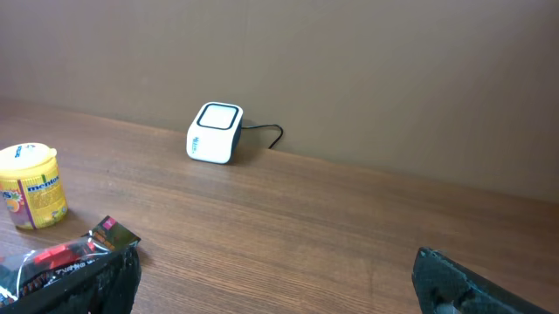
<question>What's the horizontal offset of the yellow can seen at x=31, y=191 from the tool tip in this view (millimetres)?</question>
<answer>Should be 281 millimetres to the left.</answer>
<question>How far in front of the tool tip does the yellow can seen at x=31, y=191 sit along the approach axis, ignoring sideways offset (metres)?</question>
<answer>The yellow can seen at x=31, y=191 is 0.201 metres ahead.</answer>
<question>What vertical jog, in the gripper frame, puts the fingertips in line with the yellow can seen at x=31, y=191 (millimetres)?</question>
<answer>It's 99 millimetres down in the gripper's frame.</answer>
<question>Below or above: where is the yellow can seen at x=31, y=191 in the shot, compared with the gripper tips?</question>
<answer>The yellow can seen at x=31, y=191 appears above the gripper tips in the shot.</answer>
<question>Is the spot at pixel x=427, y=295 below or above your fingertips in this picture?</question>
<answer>The spot at pixel x=427, y=295 appears below the fingertips in the picture.</answer>
